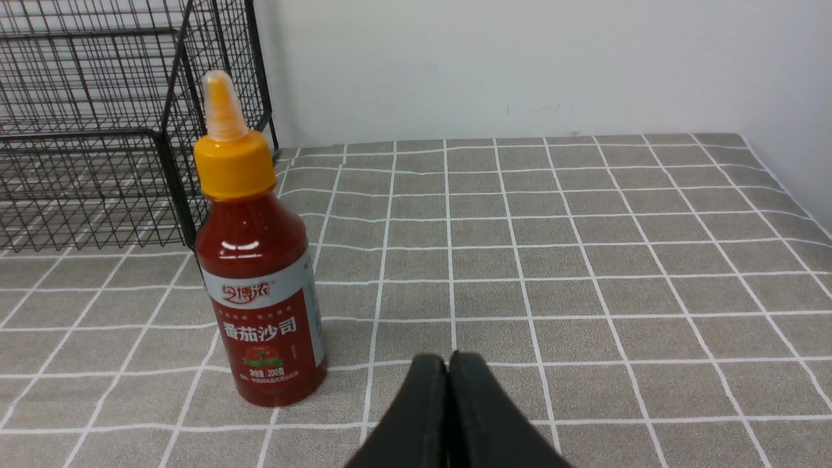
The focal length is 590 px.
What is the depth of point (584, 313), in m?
0.38
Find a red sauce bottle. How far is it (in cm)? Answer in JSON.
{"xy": [252, 244], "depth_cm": 27.3}
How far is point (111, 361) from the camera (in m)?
0.35
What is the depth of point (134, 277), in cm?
42.2
